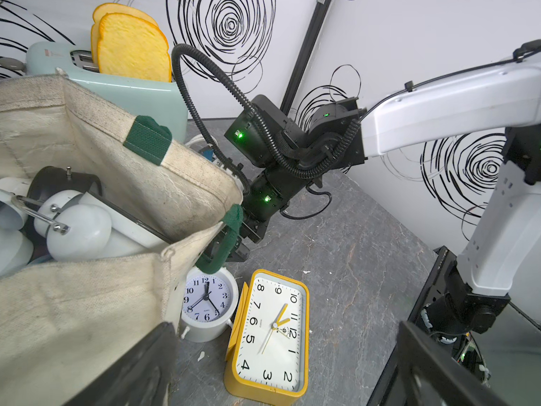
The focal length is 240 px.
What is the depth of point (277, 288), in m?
0.378
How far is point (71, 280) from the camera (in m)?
0.124
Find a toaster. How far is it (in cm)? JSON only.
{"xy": [143, 97], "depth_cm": 40.3}
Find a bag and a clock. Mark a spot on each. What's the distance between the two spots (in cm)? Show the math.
Bag: pixel (43, 326), depth ≈ 12.5 cm
Clock: pixel (266, 369), depth ≈ 29.5 cm
Difference across the image ≈ 17.2 cm
Depth difference = 29.5 - 12.5 = 17.0 cm
Distance = √(difference across the image² + depth difference²) = √(17.2² + 17.0²) = 24.2 cm
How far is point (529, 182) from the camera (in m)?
0.272
